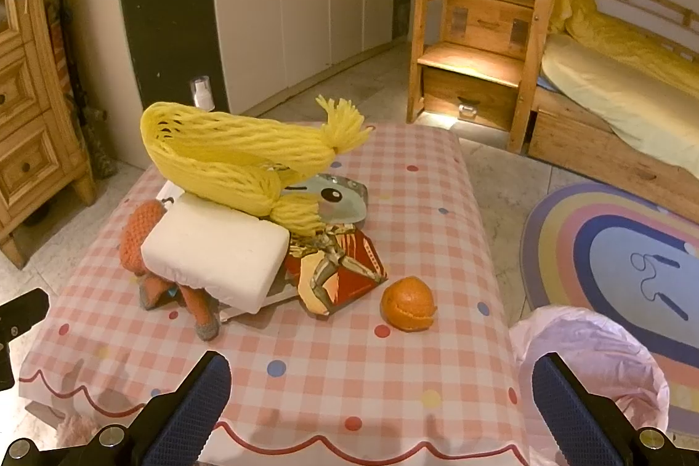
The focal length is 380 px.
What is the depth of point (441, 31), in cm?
152.7
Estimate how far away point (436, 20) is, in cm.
161.1
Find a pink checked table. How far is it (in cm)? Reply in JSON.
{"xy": [314, 376], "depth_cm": 27.1}
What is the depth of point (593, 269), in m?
0.951
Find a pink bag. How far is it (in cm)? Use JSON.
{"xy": [597, 364], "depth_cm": 51.5}
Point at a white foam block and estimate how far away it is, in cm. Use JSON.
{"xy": [215, 253], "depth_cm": 25.6}
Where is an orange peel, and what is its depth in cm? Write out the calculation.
Location: (409, 305)
Opposite edges: (380, 312), (434, 298)
Apparent size = √((434 − 380)² + (312 − 298)²) = 56 px
Actual size ≈ 4.3 cm
Distance = focal length × actual size / apparent size = 380 × 4.3 / 56 = 29.2 cm
